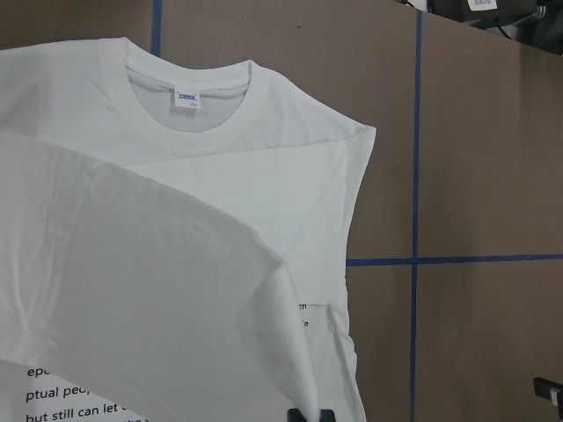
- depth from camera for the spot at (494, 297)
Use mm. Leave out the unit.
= 710
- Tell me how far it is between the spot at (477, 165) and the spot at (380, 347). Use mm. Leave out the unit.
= 349
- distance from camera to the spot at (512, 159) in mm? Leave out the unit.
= 736
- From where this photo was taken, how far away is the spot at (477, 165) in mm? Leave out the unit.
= 696
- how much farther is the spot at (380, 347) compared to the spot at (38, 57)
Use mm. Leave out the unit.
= 185
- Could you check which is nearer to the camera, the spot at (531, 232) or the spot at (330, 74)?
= spot at (330, 74)
